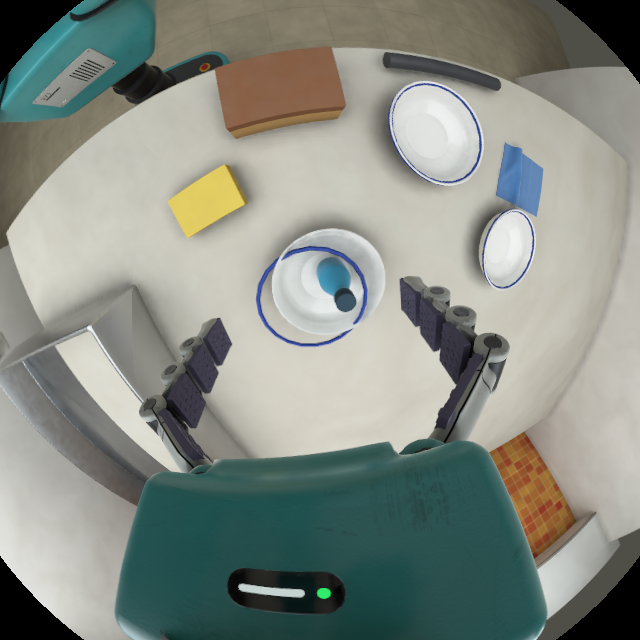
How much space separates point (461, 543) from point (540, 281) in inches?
35.21

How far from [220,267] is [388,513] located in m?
0.47

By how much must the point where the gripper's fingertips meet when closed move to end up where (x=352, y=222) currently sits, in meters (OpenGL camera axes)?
(0.066, 0.176, -0.267)

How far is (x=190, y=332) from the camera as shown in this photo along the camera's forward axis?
491 millimetres

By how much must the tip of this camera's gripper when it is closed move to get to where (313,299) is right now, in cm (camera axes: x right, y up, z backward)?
(-0.7, 3.6, -33.0)

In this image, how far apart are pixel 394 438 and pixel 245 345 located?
70.1 centimetres

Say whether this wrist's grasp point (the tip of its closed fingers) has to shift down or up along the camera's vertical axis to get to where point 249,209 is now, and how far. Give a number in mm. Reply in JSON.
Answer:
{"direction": "up", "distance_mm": 191}

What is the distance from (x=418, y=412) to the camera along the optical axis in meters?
0.77

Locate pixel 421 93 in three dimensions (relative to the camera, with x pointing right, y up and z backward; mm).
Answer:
(183, 408, -265)

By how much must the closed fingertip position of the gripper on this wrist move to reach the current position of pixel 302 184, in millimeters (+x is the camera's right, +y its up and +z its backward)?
(-24, 231, -221)

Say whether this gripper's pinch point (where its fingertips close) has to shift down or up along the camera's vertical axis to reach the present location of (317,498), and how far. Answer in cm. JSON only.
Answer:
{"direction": "down", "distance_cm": 3.6}

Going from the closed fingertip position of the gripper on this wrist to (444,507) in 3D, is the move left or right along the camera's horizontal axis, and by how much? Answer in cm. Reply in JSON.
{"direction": "right", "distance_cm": 2.6}

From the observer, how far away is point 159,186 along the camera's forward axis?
325 mm

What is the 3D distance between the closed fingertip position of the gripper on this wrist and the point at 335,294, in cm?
20.1

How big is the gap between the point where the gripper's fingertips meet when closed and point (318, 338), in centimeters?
39.5

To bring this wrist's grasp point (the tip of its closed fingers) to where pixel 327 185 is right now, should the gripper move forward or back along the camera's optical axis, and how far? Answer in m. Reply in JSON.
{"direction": "forward", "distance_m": 0.227}

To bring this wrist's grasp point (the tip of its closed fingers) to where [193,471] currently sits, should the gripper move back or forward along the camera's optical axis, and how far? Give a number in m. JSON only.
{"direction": "back", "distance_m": 0.095}

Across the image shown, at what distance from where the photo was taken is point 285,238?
16.45 inches

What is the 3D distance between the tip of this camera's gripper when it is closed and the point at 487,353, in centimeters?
10.4

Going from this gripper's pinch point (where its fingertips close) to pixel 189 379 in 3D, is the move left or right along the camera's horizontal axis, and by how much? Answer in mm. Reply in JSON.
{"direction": "left", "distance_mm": 58}
